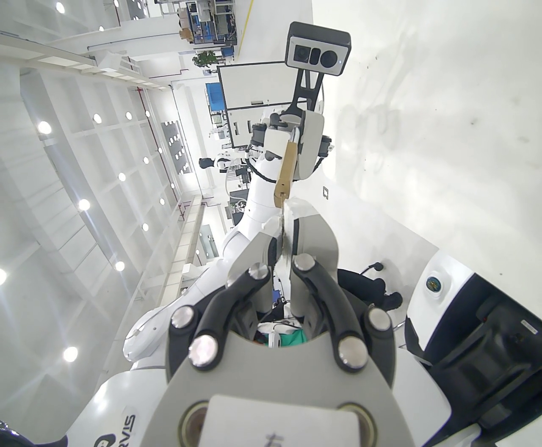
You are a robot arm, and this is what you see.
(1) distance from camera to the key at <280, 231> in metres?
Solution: around 0.11 m
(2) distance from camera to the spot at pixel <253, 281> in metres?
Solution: around 0.08 m
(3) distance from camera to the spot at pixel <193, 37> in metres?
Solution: around 4.11 m
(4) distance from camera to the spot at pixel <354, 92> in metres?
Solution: around 0.37 m
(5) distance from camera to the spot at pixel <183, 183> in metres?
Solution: around 6.12 m
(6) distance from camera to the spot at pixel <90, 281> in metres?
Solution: around 3.16 m
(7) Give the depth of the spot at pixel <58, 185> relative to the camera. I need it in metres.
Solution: around 2.93 m
